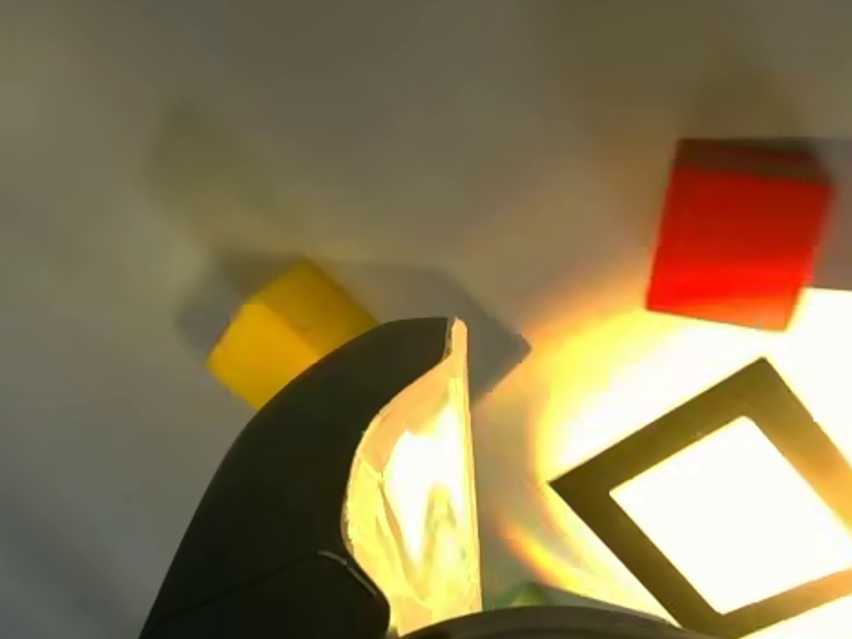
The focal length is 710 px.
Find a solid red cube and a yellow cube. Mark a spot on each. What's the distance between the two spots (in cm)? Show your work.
Solid red cube: pixel (745, 210), depth ≈ 19.3 cm
Yellow cube: pixel (303, 314), depth ≈ 25.3 cm
Gap across the image ≈ 13.4 cm
Depth gap = 25.3 − 19.3 = 6.0 cm
Straight-line distance = √(gap across the image² + depth gap²) = √(13.4² + 6.0²) = 14.7 cm
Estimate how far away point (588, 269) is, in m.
0.239
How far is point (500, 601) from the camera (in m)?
0.326
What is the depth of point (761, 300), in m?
0.193
